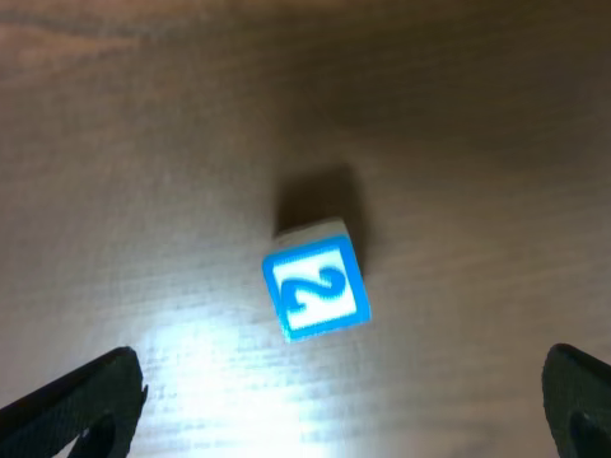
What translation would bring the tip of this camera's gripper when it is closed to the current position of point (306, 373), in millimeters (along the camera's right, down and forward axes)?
(-6, 25, 76)

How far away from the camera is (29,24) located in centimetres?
15.2

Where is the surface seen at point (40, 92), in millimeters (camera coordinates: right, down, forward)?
(-96, -50, 156)

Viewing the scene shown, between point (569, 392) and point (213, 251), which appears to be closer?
point (569, 392)

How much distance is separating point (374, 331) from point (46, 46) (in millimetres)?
162

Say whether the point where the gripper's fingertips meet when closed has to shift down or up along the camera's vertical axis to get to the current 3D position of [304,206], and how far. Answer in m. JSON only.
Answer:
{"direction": "up", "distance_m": 0.043}

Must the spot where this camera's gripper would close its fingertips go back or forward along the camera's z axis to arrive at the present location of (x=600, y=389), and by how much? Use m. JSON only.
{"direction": "back", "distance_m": 0.025}

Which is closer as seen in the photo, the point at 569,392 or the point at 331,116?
the point at 569,392

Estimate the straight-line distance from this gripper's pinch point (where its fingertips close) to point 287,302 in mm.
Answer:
43

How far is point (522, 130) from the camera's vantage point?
0.498 feet

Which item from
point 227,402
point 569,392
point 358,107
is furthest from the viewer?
point 227,402

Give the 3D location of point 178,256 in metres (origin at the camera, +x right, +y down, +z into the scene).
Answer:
(-0.049, 0.011, 0.164)

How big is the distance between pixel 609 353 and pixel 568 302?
3.1cm

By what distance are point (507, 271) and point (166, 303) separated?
13.7 cm

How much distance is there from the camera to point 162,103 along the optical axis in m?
0.155

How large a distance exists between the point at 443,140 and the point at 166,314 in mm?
128

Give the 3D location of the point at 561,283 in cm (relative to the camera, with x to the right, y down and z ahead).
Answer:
(10.5, 2.2, 16.1)

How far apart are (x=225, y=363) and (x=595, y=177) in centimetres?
16.5

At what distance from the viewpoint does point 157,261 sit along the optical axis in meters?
0.165

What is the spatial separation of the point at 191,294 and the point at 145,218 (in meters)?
0.034

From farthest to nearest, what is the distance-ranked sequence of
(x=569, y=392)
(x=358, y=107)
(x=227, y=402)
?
(x=227, y=402), (x=358, y=107), (x=569, y=392)

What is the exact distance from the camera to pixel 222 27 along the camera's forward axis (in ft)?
0.491

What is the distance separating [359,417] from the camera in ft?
0.568

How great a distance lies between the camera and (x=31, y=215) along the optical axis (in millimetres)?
163

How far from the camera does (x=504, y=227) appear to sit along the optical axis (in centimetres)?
15.8

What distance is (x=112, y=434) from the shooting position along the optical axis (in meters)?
0.090

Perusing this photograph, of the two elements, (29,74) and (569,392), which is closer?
(569,392)
